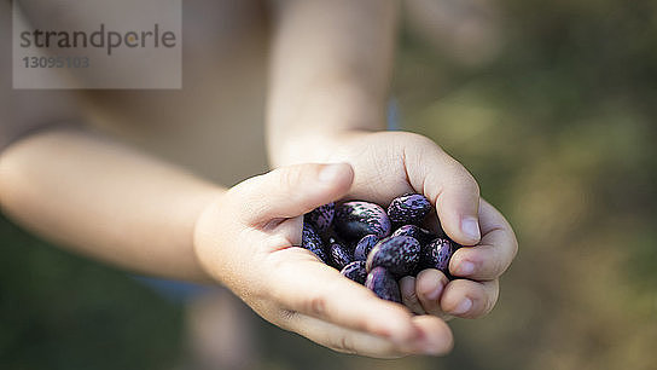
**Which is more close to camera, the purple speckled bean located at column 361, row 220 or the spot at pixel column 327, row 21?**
the purple speckled bean located at column 361, row 220

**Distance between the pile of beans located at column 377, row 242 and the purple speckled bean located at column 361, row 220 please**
roughly 1.3 centimetres

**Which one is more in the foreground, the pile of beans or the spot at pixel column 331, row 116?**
the pile of beans

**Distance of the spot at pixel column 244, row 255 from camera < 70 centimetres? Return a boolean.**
true

